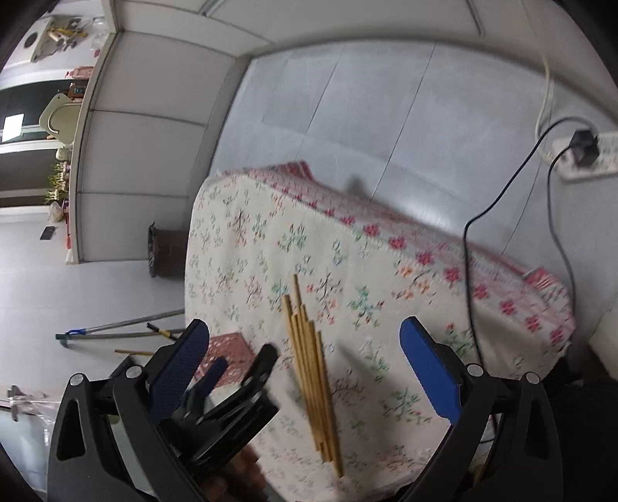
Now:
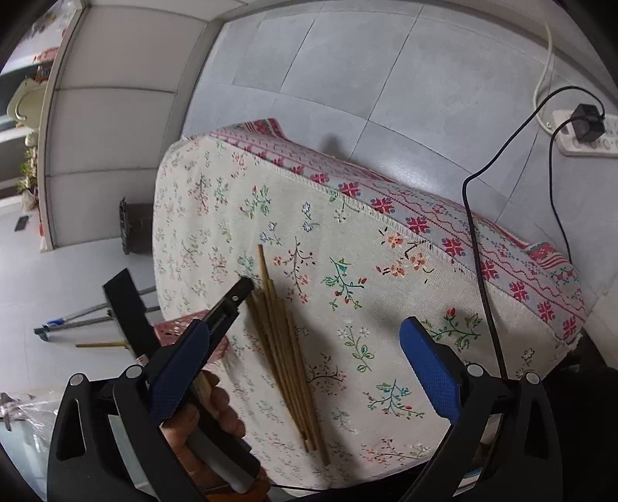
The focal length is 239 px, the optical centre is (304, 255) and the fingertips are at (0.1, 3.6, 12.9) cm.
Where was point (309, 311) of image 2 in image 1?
[335, 331]
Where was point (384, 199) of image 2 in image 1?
[398, 238]
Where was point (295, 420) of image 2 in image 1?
[315, 433]
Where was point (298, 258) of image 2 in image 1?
[328, 286]
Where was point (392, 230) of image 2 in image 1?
[404, 262]
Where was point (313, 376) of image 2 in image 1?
[335, 389]
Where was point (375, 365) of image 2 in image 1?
[390, 375]
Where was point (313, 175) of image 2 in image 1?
[342, 217]
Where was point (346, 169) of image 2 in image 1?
[369, 211]
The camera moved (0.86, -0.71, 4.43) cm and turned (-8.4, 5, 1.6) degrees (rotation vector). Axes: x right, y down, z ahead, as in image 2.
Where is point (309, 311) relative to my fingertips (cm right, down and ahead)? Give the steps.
Match in image 1: (335, 331)
Lens distortion: too large to triangulate
Estimated depth ≈ 21.3 cm
Right of the camera = (x − centre x) × depth ÷ focal length = (309 − 304) × 21.3 ÷ 239 = 0.4 cm
Down from the camera = (y − centre y) × depth ÷ focal length = (311 − 255) × 21.3 ÷ 239 = 5.0 cm
Offset = (right, down, depth) − fingertips = (0.4, 5.0, 21.3) − (0.1, 3.6, 12.9) = (0.3, 1.4, 8.4) cm
Between the fingers? no
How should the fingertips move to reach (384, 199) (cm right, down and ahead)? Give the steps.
Match in image 1: (398, 238)
Lens distortion: small
Without the rotation = (398, 238) rotated by (8.4, -5, -1.6) degrees = (375, 201)
Shift in x = 375 − 384 = -9 px, too small to triangulate
Estimated depth ≈ 16.3 cm
Right of the camera ≈ 5.8 cm
Down from the camera ≈ -4.1 cm
Offset = (right, down, depth) − fingertips = (5.8, -4.1, 16.3) − (0.1, 3.6, 12.9) = (5.7, -7.7, 3.4) cm
Between the fingers? no
